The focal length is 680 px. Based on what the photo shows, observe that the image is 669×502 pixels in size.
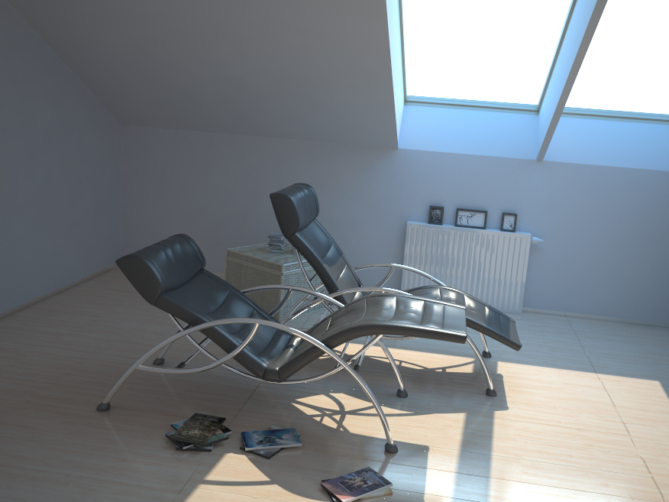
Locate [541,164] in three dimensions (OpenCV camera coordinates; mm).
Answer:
(1976, -826, 6406)

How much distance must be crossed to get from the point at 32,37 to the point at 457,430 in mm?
4457

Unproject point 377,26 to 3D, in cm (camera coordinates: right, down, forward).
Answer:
(30, -158, 474)

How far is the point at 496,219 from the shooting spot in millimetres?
6583

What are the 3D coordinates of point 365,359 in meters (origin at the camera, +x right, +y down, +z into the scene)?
(0.24, 0.82, 5.14)

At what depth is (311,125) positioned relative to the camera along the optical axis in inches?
253

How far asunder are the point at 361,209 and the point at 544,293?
1991 millimetres

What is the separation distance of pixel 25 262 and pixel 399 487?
3.87 m

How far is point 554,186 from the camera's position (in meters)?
6.42

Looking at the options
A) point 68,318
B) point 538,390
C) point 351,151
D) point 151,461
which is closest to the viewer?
point 151,461

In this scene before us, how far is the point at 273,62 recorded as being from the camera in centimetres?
542

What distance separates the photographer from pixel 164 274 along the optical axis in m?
4.00

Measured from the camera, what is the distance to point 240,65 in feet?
18.2

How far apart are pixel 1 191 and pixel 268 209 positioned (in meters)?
2.51

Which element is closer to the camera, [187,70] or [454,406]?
[454,406]

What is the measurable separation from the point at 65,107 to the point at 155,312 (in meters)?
2.00

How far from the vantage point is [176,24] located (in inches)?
201

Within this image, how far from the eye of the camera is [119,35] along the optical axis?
5.38 m

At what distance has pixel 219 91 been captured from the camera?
19.8 feet

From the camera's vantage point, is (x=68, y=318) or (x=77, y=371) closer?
(x=77, y=371)

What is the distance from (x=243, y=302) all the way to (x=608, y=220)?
381 cm

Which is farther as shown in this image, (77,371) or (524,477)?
(77,371)

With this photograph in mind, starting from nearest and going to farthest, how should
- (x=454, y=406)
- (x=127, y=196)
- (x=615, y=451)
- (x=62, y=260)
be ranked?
(x=615, y=451) < (x=454, y=406) < (x=62, y=260) < (x=127, y=196)
